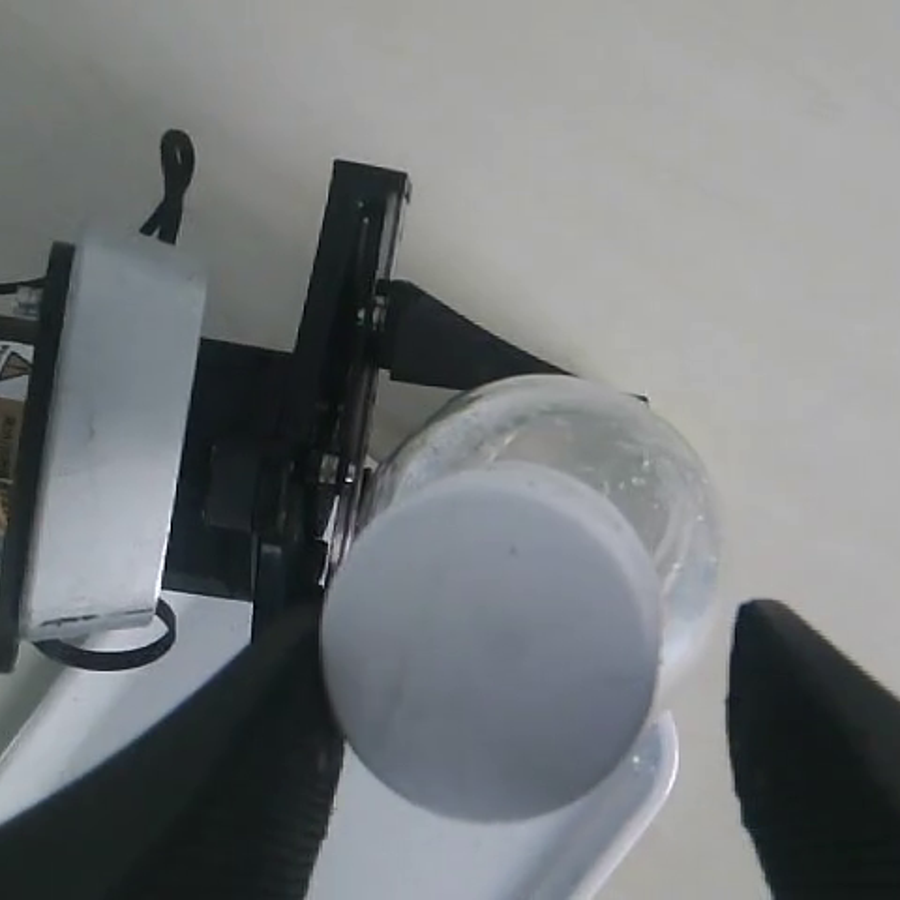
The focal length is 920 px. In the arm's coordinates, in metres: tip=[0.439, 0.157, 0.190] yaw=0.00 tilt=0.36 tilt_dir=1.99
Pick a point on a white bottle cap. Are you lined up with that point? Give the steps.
White bottle cap: at (497, 647)
Spot straight below the gripper: (542, 672)
Offset right in the picture ≈ -0.003 m
Offset up in the picture ≈ 0.008 m
Picture right, in the arm's axes = (cos(yaw), sin(yaw)) = (cos(0.00), sin(0.00)) = (1.000, 0.000)
Picture up, in the arm's axes = (-sin(yaw), cos(yaw)) = (0.000, 1.000)
Move = offset right × picture right + offset up × picture up = -0.003 × (1.000, 0.000) + 0.008 × (0.000, 1.000) = (-0.003, 0.008) m
New position = tip + move = (0.439, 0.157) + (-0.003, 0.008) = (0.436, 0.165) m
Length of the move = √((-0.003)² + 0.008²) = 0.009 m
Lined up (within 0.02 m)? 0.009 < 0.02, so yes
